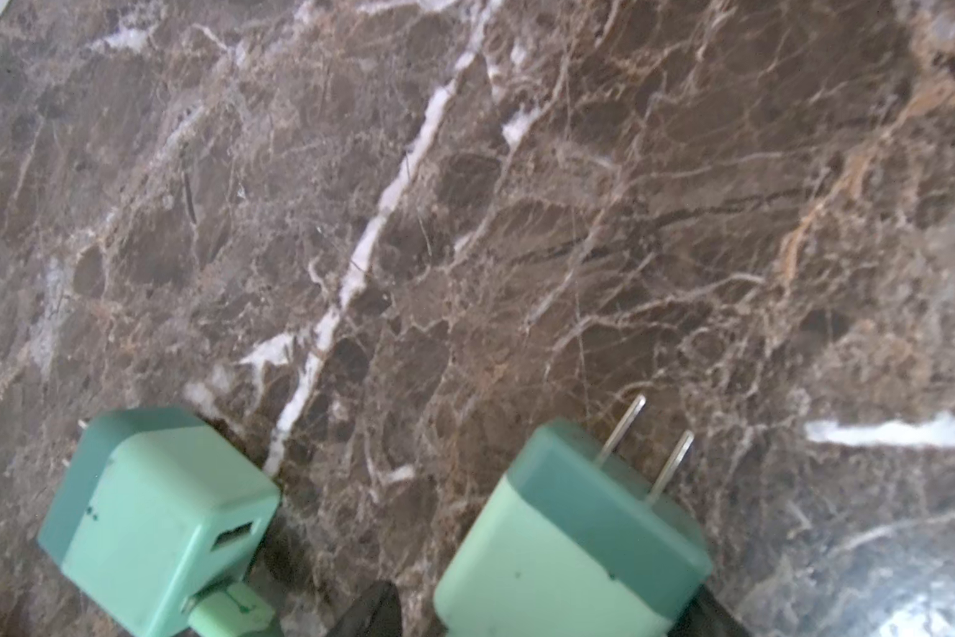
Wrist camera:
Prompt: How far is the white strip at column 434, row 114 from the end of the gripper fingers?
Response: ~12.2 cm

